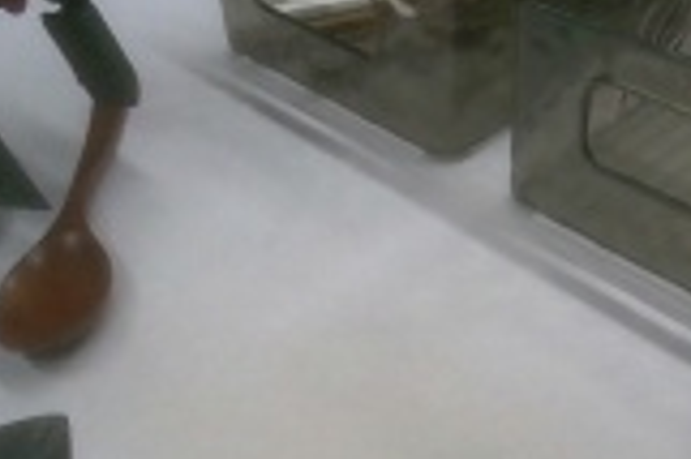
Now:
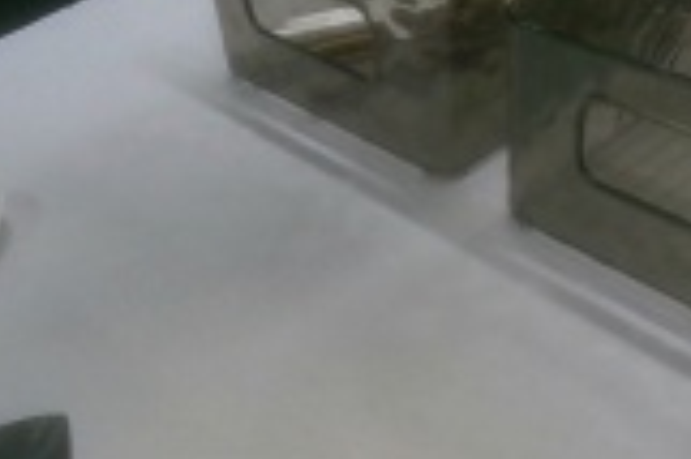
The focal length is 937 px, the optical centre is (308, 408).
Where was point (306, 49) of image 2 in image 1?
[307, 25]
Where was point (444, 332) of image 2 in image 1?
[444, 315]
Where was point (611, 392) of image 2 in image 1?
[611, 379]
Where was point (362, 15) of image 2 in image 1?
out of view
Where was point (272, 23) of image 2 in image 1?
out of view
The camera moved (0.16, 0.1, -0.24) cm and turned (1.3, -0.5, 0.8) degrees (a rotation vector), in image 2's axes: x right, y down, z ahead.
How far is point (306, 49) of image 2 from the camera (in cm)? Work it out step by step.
Match in image 1: (307, 25)
Lens distortion: small
With the camera's turn undone = (307, 25) rotated by (-1.3, 0.5, -0.8) degrees = (310, 50)
Shift in x = 310 − 306 = 4 px, too small to triangulate
Depth by eye ≈ 37.8 cm
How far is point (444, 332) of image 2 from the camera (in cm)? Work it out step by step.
Match in image 1: (444, 315)
Lens distortion: small
With the camera's turn undone = (444, 315) rotated by (-1.3, 0.5, -0.8) degrees = (451, 334)
Shift in x = 451 − 444 = 7 px, too small to triangulate
Depth by eye ≈ 30.6 cm
